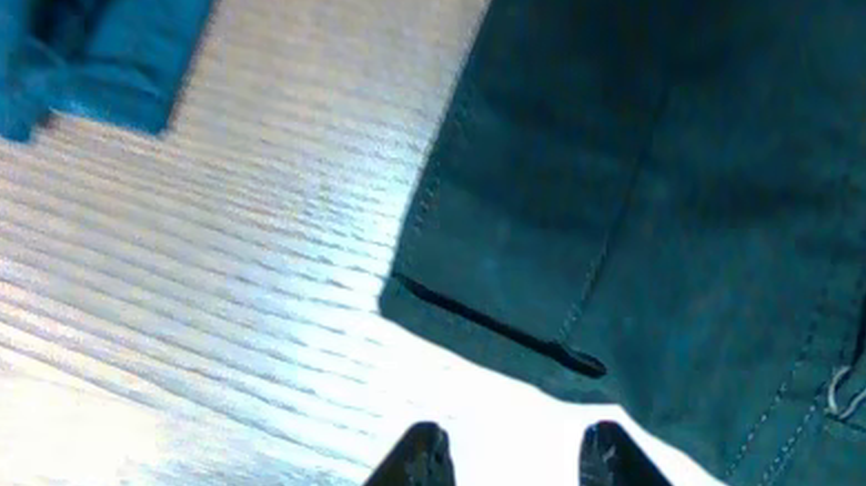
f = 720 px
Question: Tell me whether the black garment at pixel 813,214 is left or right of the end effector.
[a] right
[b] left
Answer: [a]

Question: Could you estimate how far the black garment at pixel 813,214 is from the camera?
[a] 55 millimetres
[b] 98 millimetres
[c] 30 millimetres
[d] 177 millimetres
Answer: [d]

